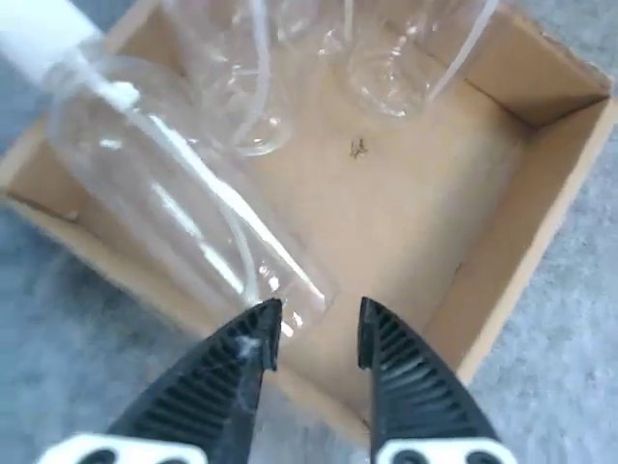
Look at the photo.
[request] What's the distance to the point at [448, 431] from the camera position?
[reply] 3.2 inches
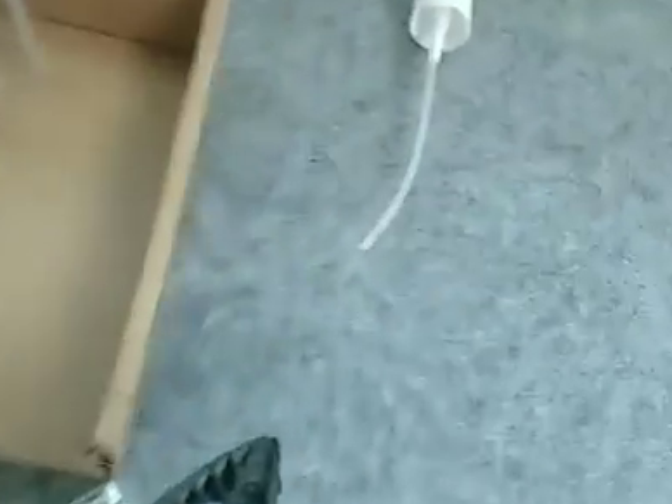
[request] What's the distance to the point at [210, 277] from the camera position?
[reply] 9.4 inches
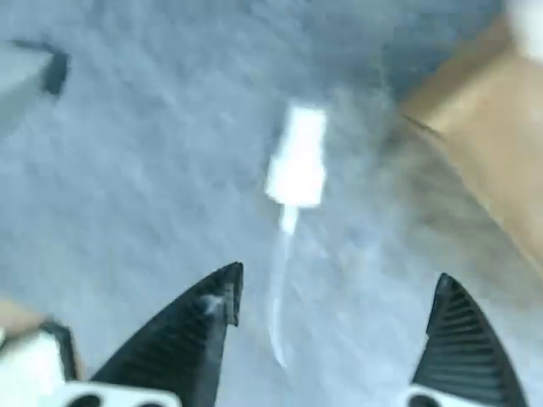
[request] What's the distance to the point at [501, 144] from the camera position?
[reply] 6.2 inches
